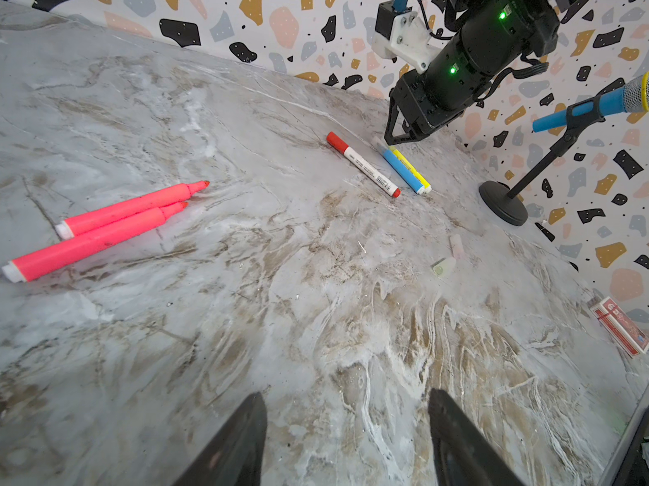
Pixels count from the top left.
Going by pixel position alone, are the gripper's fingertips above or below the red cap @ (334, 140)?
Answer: below
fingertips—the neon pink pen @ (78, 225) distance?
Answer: 24.3 cm
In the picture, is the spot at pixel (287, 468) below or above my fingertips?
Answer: below
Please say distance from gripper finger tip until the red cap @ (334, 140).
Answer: 40.5 cm
